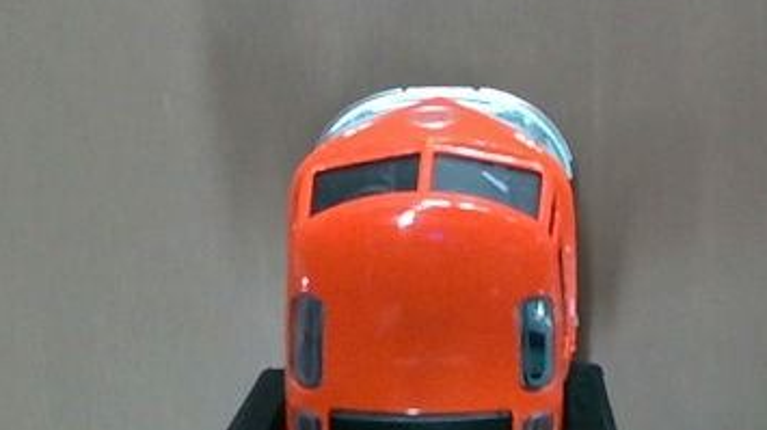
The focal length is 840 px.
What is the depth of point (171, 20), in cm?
16.9
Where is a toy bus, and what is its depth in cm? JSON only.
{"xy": [431, 284], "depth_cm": 12.3}
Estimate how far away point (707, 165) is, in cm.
17.1
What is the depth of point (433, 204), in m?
0.125
